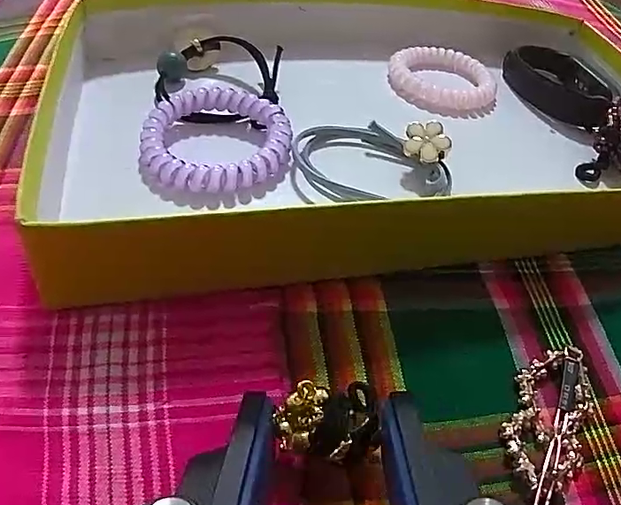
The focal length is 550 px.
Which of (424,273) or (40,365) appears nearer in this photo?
(40,365)

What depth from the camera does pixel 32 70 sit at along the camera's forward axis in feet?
0.739

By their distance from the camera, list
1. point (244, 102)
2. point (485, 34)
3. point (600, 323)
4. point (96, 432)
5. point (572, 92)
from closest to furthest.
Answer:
1. point (96, 432)
2. point (600, 323)
3. point (244, 102)
4. point (572, 92)
5. point (485, 34)

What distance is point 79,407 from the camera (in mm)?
126

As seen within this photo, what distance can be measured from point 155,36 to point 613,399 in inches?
9.29

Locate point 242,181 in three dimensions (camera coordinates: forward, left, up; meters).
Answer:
(0.179, 0.023, 0.023)

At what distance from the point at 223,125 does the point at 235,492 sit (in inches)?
6.01

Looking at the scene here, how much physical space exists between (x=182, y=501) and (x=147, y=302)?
8.1 cm

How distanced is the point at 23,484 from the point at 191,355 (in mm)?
57

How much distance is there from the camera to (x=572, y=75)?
266 mm

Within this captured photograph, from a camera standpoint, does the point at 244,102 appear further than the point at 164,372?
Yes

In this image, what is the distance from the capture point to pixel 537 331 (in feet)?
0.527

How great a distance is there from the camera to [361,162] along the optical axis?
0.199 metres

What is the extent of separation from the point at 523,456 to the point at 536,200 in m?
0.075

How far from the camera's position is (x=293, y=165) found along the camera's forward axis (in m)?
0.192

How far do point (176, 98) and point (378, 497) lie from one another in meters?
0.152

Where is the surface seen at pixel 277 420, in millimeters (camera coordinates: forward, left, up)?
(125, 8, -40)

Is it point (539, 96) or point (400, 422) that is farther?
point (539, 96)

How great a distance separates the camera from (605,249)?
7.49 inches

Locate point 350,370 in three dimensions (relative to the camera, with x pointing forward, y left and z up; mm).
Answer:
(144, -11, -32)

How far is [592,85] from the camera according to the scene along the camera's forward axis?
253mm

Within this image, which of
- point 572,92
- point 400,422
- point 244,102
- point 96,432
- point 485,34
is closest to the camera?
point 400,422

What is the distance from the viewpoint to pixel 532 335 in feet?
0.523
